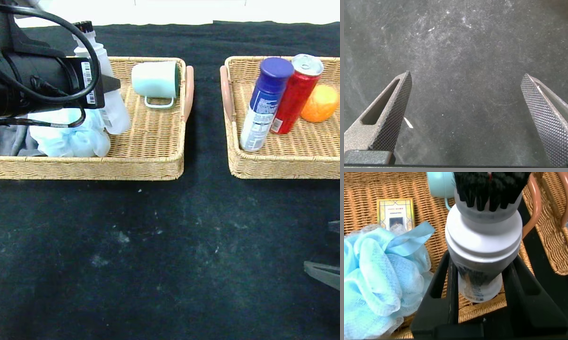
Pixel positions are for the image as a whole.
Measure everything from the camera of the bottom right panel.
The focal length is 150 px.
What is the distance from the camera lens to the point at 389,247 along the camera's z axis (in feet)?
0.551

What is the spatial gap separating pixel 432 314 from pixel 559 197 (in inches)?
16.71

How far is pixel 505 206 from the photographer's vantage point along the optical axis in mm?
59

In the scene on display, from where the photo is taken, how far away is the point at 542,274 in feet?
0.981

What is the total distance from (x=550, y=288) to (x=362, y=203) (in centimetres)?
40.2

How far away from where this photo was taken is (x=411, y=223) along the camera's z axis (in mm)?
271

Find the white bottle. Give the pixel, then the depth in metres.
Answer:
(479, 260), 0.077 metres

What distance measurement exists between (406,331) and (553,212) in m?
0.320

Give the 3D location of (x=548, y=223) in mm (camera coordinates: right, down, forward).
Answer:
(187, -67, 292)

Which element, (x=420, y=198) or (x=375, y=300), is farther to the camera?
(x=420, y=198)

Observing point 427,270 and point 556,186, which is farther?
point 556,186

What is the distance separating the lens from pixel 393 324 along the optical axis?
0.171 meters

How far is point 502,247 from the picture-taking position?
0.241 ft

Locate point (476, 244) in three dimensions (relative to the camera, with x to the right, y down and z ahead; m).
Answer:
(0.010, -0.006, 0.074)

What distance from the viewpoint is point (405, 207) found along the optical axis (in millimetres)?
276

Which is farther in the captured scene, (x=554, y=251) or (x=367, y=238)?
(x=554, y=251)

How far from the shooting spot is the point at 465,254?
0.079 m

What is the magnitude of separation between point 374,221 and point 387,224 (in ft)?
0.126
